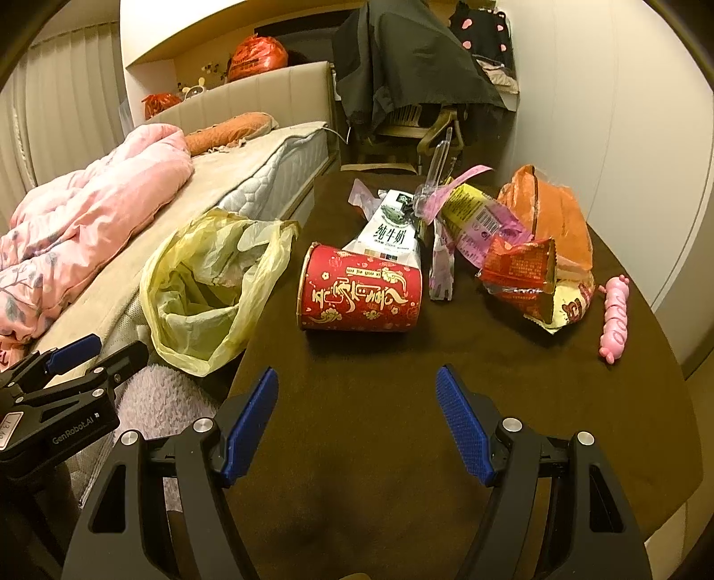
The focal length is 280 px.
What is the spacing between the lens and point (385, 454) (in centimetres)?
15.3

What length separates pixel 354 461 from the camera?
0.15 metres

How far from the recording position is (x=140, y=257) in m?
0.34

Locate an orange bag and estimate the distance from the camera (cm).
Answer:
(554,214), 24.0 cm

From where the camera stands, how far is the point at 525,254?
192 mm

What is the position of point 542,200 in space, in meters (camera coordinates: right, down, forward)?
(0.211, -0.113, 0.247)

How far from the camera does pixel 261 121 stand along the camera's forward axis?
1.02m

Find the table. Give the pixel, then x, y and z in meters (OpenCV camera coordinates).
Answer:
[402,446], at (0.029, 0.094, 0.157)

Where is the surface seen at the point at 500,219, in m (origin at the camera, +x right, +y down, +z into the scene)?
(0.148, -0.083, 0.250)

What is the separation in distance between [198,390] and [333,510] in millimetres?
265

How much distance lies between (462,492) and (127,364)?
0.22 meters

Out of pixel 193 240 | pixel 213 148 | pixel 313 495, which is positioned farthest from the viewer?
pixel 213 148

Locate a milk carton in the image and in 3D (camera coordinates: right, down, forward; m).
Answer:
(393, 232), at (0.038, -0.071, 0.283)

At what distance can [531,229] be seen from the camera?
24.5cm

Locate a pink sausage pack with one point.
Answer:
(616, 312)

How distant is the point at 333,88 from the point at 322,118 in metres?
0.19

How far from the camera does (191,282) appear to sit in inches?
13.59

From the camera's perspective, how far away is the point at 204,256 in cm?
35.0

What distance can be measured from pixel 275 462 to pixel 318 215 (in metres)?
0.31

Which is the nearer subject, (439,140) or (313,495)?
(313,495)

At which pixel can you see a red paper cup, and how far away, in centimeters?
[362,290], 18.7 centimeters

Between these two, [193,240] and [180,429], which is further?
[193,240]
